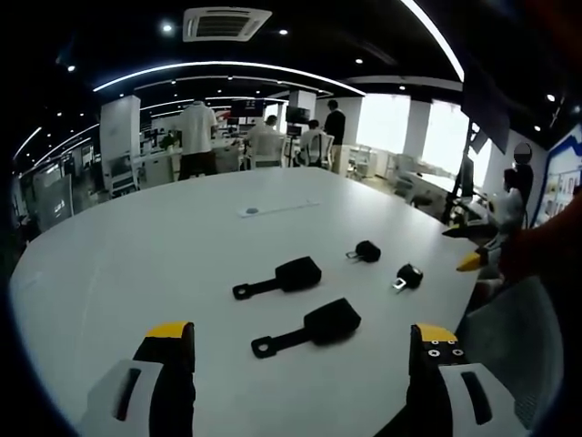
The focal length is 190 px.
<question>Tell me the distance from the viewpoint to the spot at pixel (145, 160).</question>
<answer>207.5 cm</answer>
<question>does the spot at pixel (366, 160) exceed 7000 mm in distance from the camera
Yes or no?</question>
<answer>no</answer>
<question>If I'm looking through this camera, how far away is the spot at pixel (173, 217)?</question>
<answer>52.2 cm</answer>
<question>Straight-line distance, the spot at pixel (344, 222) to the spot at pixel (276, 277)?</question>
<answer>32.1 cm</answer>
